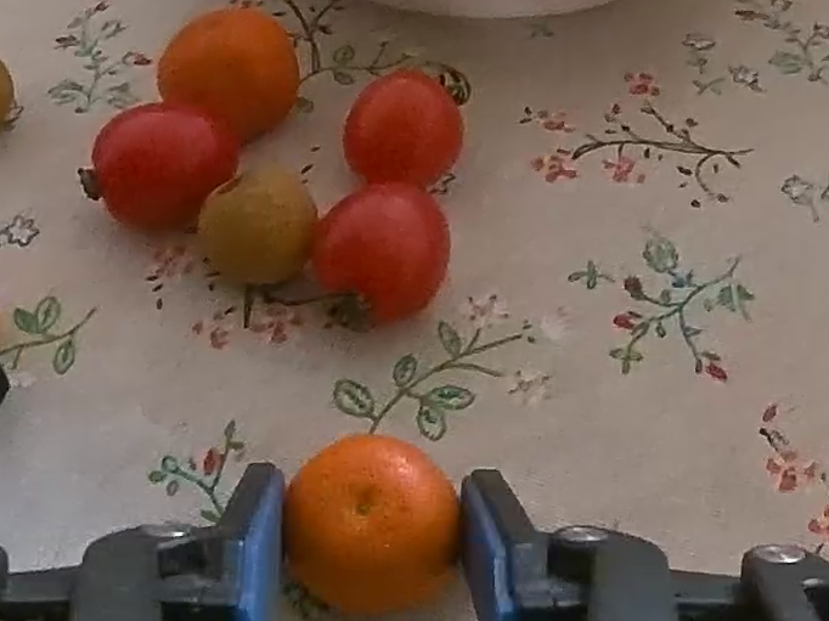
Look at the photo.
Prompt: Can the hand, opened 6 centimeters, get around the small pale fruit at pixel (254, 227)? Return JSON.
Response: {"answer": true}

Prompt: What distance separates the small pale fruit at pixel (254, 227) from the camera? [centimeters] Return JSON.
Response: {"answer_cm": 19.6}

